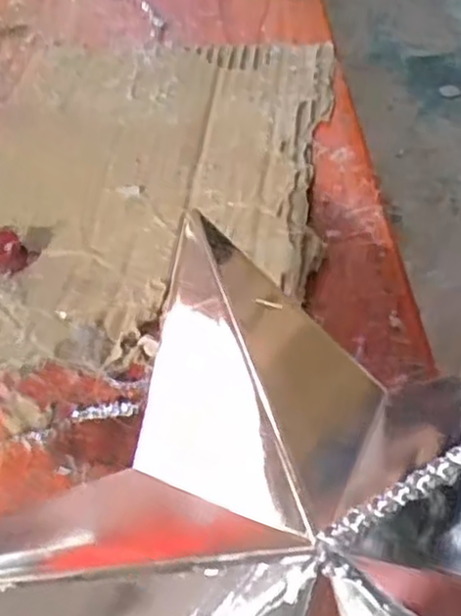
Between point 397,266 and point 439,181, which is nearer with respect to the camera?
point 397,266

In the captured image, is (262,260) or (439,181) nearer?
(262,260)

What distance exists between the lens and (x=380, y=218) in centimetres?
33.8

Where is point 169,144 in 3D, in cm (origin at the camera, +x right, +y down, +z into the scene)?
(-3.2, -8.6, 38.3)

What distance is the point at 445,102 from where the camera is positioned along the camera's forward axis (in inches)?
58.72

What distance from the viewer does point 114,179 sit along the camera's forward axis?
365mm

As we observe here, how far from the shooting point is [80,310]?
311 mm

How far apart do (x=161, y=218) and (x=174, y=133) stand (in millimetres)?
64

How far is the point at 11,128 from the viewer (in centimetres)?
40.2

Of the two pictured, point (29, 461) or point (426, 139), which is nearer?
point (29, 461)

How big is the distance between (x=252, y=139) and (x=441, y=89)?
1283 millimetres

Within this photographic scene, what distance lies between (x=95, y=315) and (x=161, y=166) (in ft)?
0.329

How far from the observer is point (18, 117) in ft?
1.343

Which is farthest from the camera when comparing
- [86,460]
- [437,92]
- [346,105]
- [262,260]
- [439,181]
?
[437,92]

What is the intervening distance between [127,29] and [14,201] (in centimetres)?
16.9

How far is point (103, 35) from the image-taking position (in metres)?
0.470

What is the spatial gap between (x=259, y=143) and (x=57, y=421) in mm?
176

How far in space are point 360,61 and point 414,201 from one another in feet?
1.389

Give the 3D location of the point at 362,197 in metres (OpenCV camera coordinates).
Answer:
(0.064, -0.054, 0.349)

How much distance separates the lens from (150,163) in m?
0.372

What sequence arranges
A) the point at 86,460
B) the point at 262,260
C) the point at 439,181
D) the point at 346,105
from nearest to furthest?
1. the point at 86,460
2. the point at 262,260
3. the point at 346,105
4. the point at 439,181

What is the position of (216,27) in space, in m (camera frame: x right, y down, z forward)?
(-0.009, -0.185, 0.475)

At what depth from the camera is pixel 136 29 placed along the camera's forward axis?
18.54 inches
